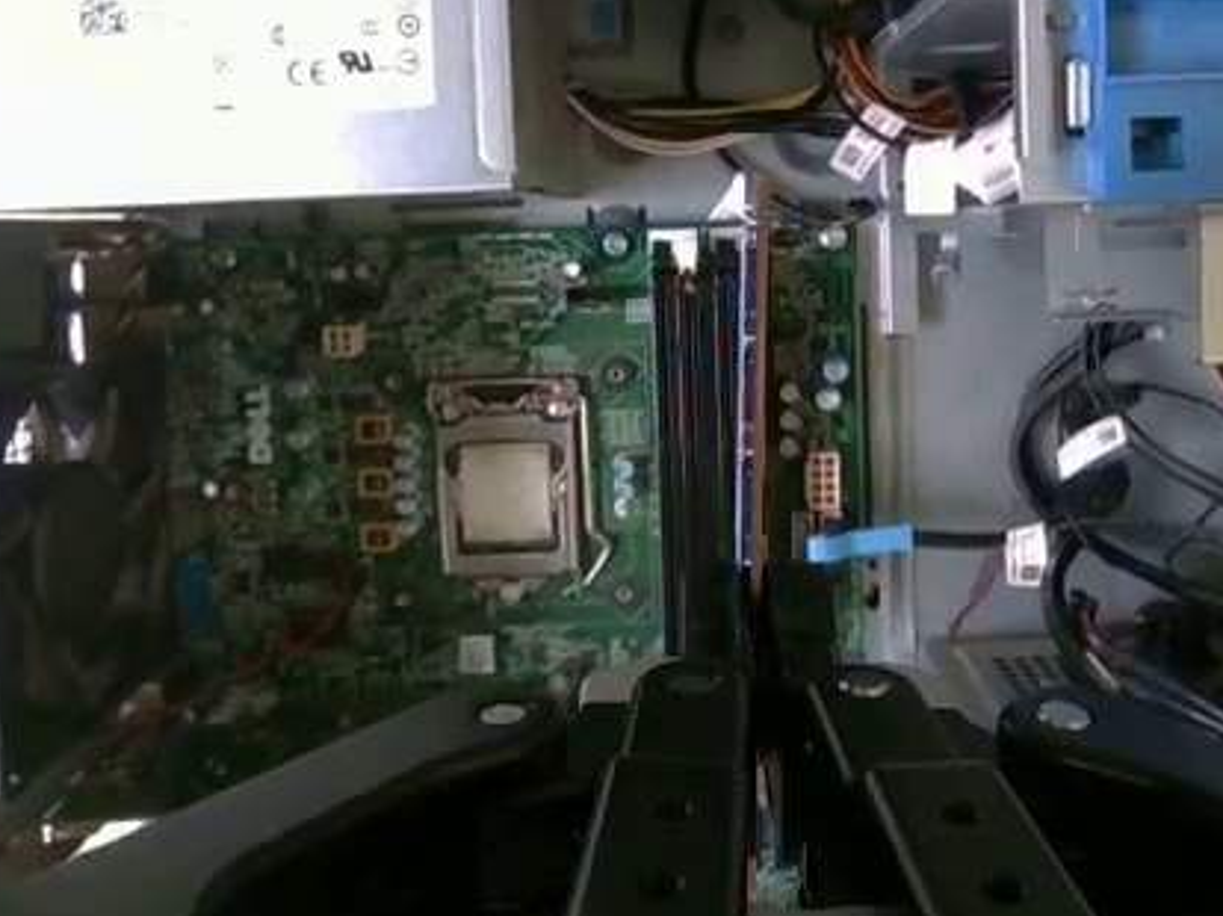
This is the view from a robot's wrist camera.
What is the depth value of the processor socket at x=515, y=435? Roughly is fine. Tell me briefly.
15 inches.
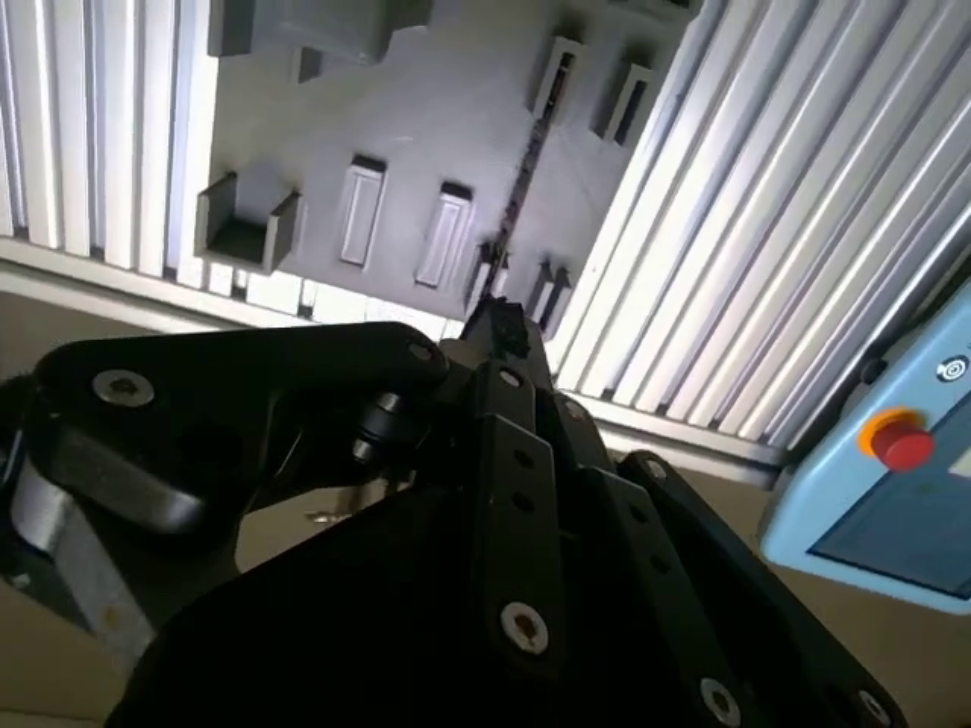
What is the depth value of the red button at x=901, y=443? Roughly is fine. Tell me briefly.
13 inches.
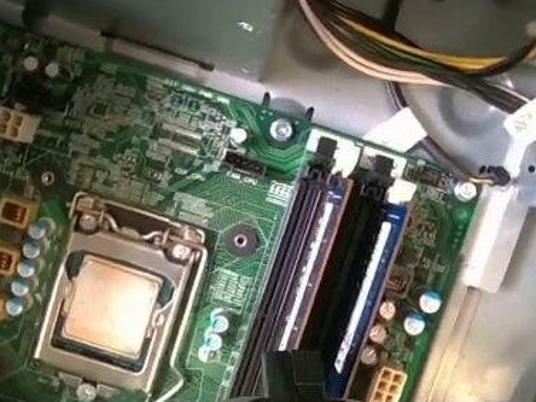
What is the depth value of the processor socket at x=134, y=263? Roughly is fine. Tell me briefly.
8 inches.
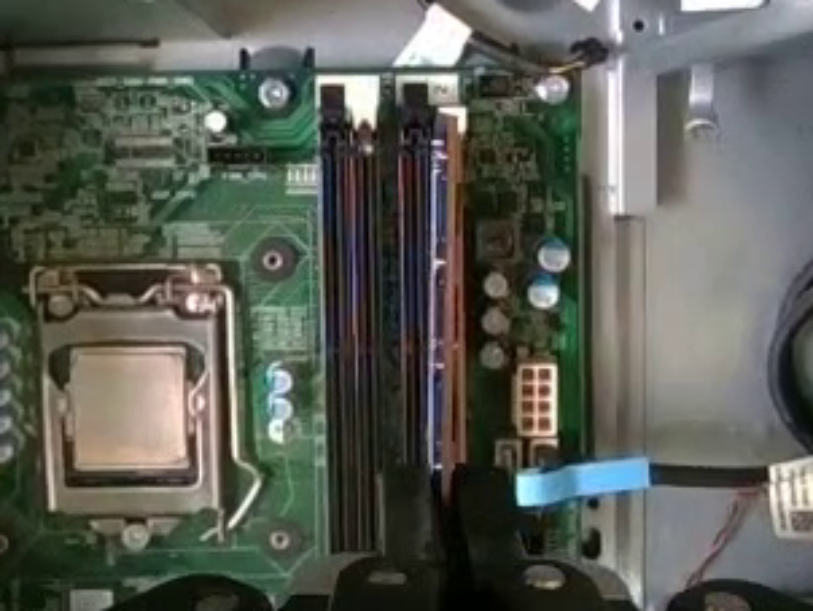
What is the depth value of the processor socket at x=135, y=340? Roughly is fine. Tell me briefly.
11 inches.
